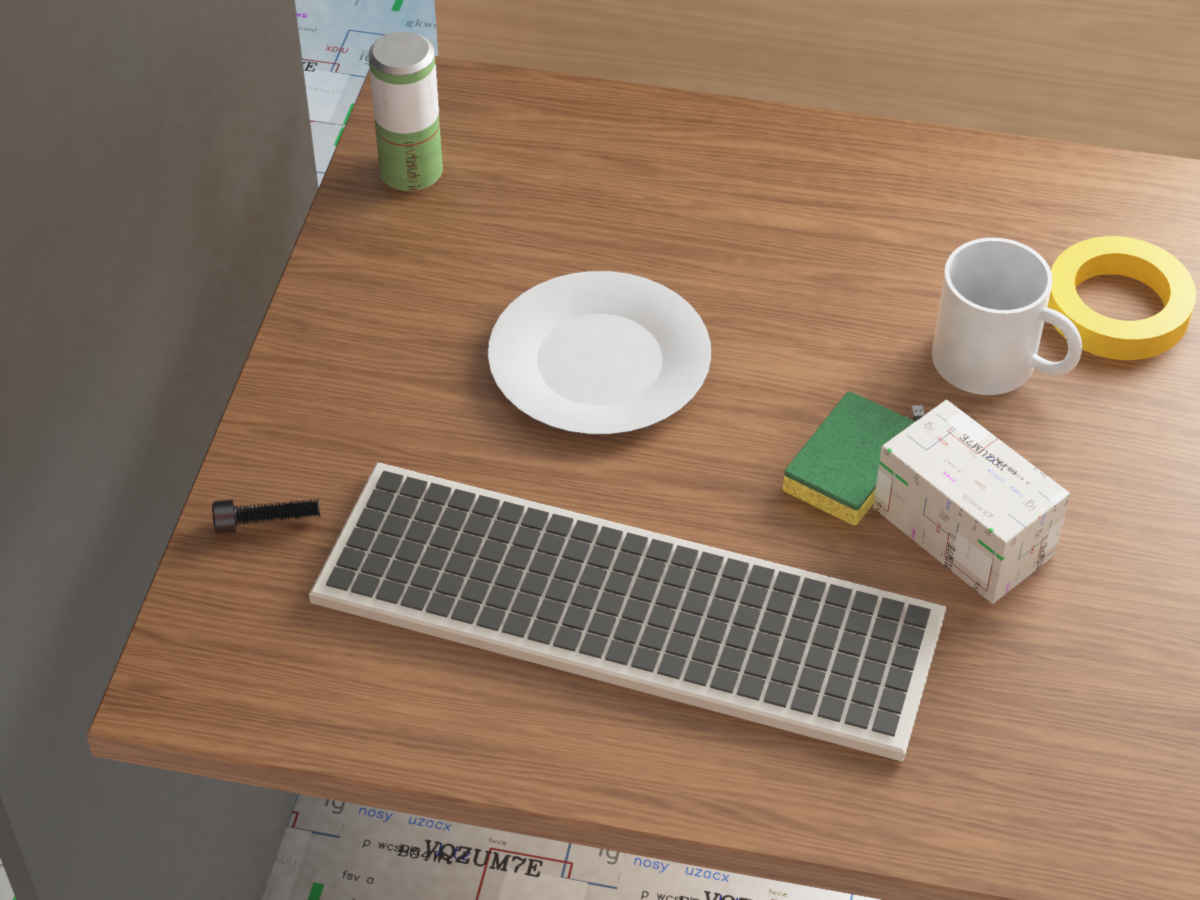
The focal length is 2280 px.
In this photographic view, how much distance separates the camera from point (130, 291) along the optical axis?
1.734 metres

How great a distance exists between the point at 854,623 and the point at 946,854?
18.3cm

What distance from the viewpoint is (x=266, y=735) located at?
1561 mm

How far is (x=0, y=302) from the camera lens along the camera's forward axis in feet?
4.908

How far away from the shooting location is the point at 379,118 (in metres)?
1.861

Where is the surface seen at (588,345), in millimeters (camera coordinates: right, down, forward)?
(-9, -82, 1794)

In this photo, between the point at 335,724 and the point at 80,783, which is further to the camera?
the point at 80,783

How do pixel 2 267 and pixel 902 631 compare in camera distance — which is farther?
pixel 902 631

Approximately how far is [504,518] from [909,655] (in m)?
0.310

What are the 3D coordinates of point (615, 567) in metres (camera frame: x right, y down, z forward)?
(0.011, 0.084, 1.634)

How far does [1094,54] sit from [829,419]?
2.066 feet

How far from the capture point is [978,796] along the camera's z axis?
1529 mm

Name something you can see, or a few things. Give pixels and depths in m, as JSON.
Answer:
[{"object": "sponge", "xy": [844, 458], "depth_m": 1.691}, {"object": "keyboard", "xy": [635, 609], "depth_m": 1.609}]

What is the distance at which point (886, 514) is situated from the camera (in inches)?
66.19

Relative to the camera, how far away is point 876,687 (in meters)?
1.566

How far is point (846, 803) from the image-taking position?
1525mm

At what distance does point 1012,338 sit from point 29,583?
0.745 m

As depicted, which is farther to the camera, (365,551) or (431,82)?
(431,82)
